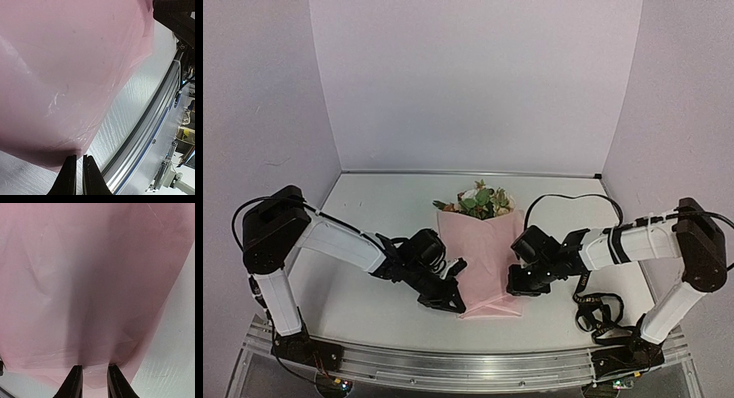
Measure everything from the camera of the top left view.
The approach depth from the fingertips to the rail located at (145, 130) is about 106 millimetres.
Relative to my fingers, the rail located at (145, 130) is on my right.
